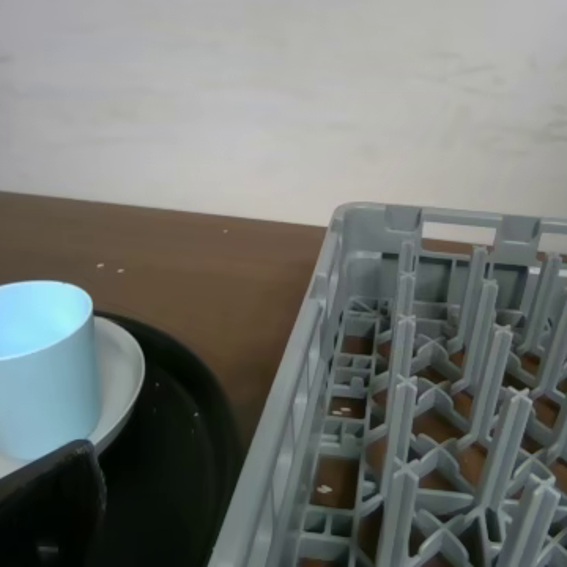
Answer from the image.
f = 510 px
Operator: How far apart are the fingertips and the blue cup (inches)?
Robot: 11
